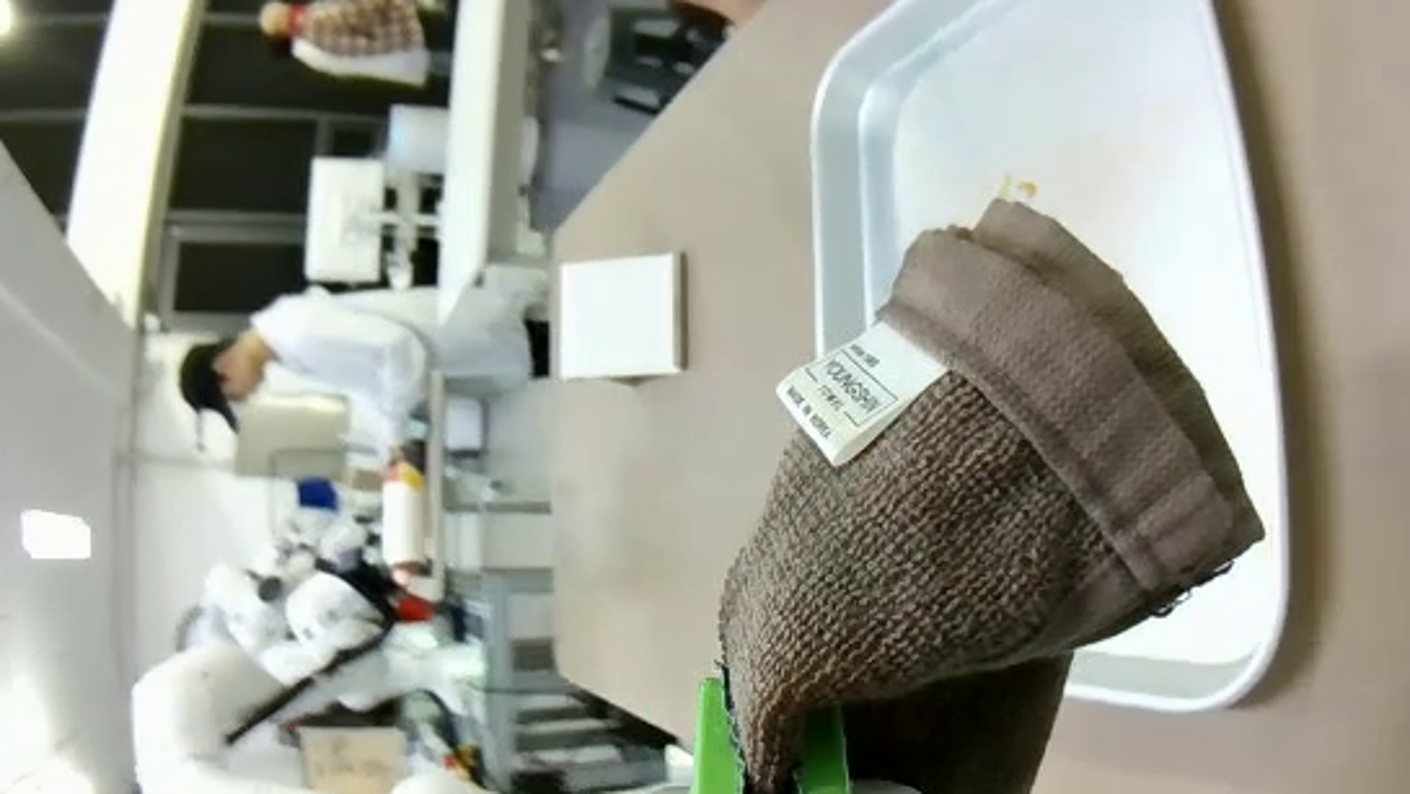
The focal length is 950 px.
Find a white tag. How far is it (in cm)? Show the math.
Position in the image: (857, 389)
Edges: (805, 428), (912, 342)
Size in the image = sqrt((912 - 805)^2 + (428 - 342)^2) = 137 px
Real size ≈ 1.9 cm
Distance = focal length * real size / size in the image = 950 * 1.9 / 137 = 13.2 cm
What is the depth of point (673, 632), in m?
0.834
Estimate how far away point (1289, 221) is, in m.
0.296
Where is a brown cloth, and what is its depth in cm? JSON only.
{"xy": [917, 588], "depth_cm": 11.9}
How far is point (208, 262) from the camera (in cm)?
521.5
